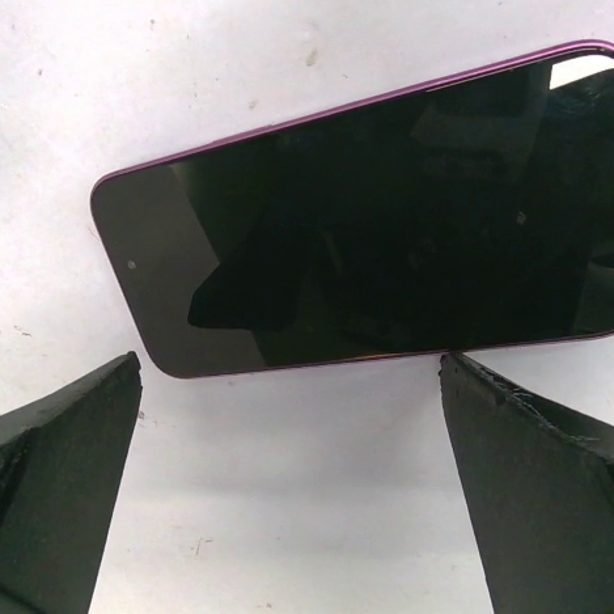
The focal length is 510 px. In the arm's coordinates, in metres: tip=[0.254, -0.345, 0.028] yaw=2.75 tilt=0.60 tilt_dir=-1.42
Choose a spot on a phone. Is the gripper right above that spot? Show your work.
Phone: pixel (461, 211)
Spot straight below the gripper: (305, 341)
Gap right in the image ≈ 0.043 m
Gap up in the image ≈ 0.045 m
Image right, in the arm's axes = (cos(yaw), sin(yaw)) = (cos(2.75), sin(2.75)) = (-0.924, 0.382)
Image up, in the arm's axes = (-sin(yaw), cos(yaw)) = (-0.382, -0.924)
Move = gap right · image right + gap up · image up = 0.043 · (-0.924, 0.382) + 0.045 · (-0.382, -0.924) = (-0.057, -0.025) m
New position = tip + move = (0.254, -0.345) + (-0.057, -0.025) = (0.197, -0.370) m
Length of the move = √((-0.057)² + (-0.025)²) = 0.062 m
Lined up (within 0.02 m)? 0.062 ≥ 0.02, so no
